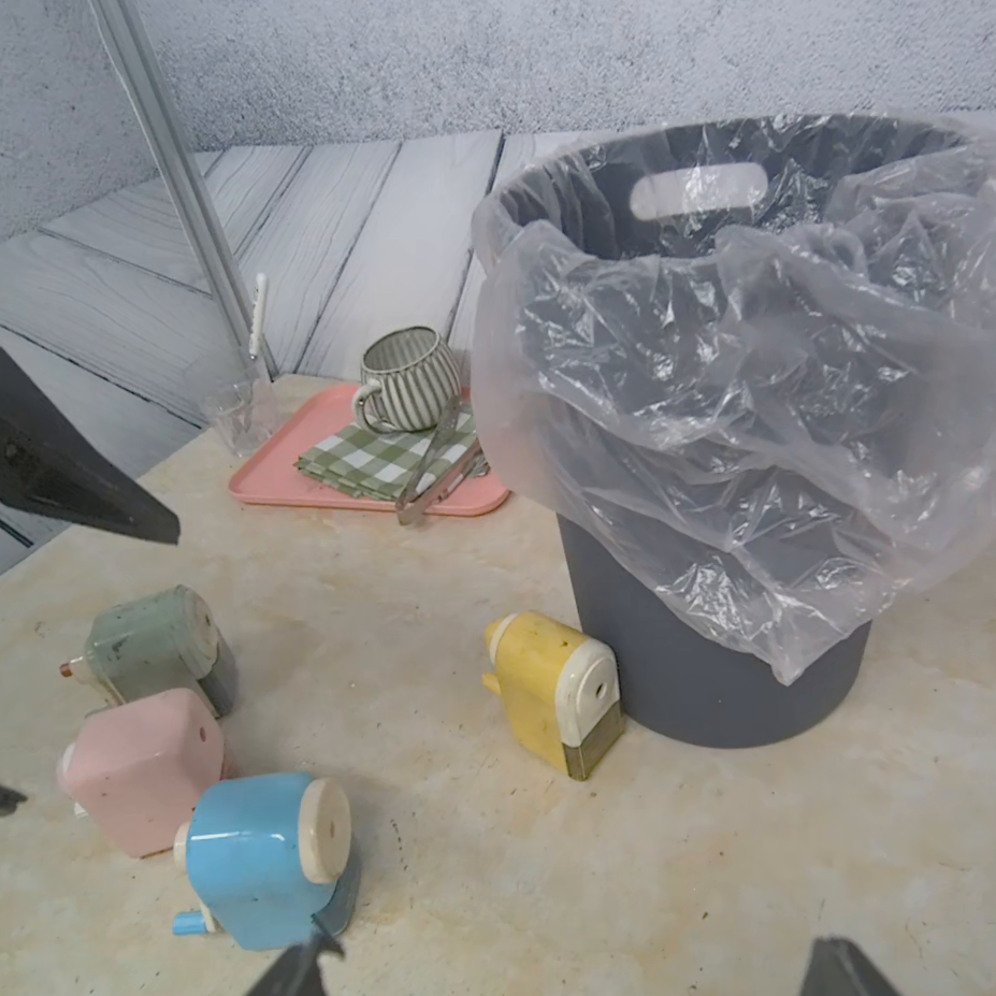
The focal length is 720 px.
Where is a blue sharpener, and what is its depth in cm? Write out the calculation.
Position in the image: (265, 865)
Edges: (265, 950), (272, 773)
Span in pixels = √((272 − 265)² + (950 − 773)²) = 177 px
Actual span ≈ 9.0 cm
Depth = focal length × actual span ÷ span in pixels = 720 × 9.0 ÷ 177 = 36.6 cm
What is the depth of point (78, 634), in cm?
57.8
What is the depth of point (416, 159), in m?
0.71
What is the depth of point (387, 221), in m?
0.76
